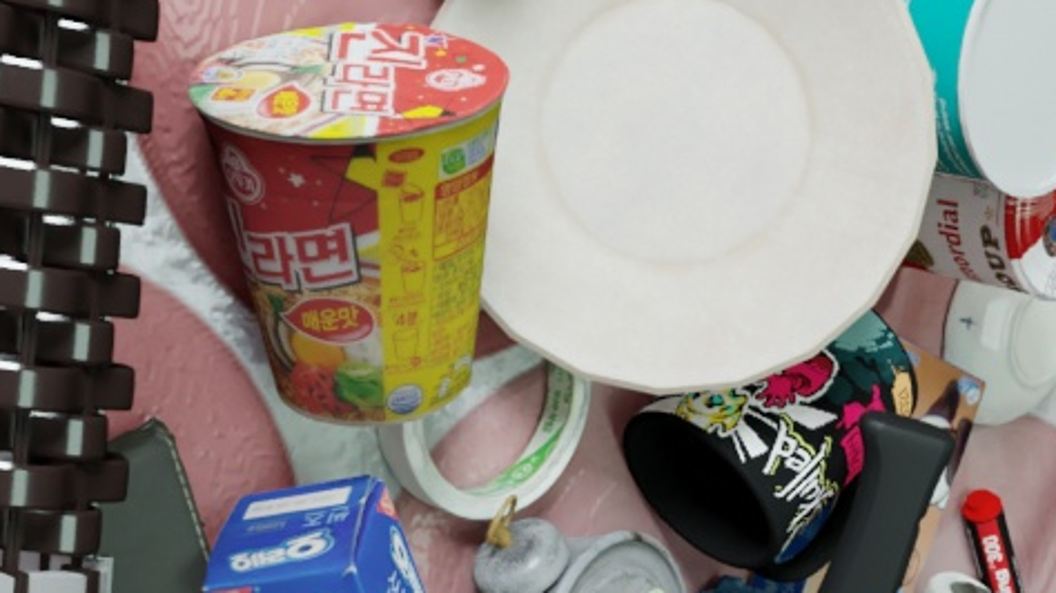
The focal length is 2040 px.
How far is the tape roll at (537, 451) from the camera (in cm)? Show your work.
Opposite edges: (392, 477), (591, 400)
True size ≈ 8.1 cm
Size in pixels = √((591 − 392)² + (477 − 400)²) = 213 px
Distance from the camera = focal length × true size / size in pixels = 2040 × 8.1 / 213 = 77.6 cm
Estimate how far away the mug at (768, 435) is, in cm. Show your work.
Opposite edges: (636, 485), (915, 370)
True size ≈ 12.8 cm
Size in pixels = √((915 − 636)² + (485 − 370)²) = 302 px
Distance from the camera = focal length × true size / size in pixels = 2040 × 12.8 / 302 = 86.5 cm
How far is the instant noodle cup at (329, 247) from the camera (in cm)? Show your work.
Opposite edges: (349, 24), (349, 422)
True size ≈ 13.1 cm
Size in pixels = 422 − 24 = 398 px
Distance from the camera = focal length × true size / size in pixels = 2040 × 13.1 / 398 = 67.1 cm
